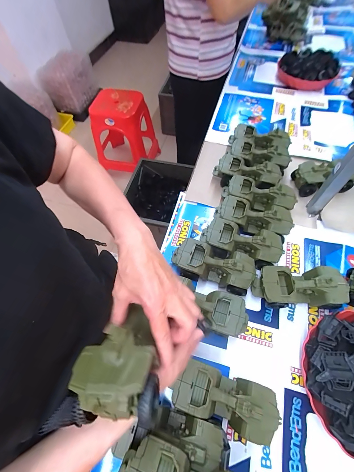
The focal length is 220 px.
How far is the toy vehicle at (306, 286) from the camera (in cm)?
48.6
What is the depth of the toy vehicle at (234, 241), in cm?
54.1
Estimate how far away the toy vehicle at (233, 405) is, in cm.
39.2
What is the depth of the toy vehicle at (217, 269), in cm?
51.6
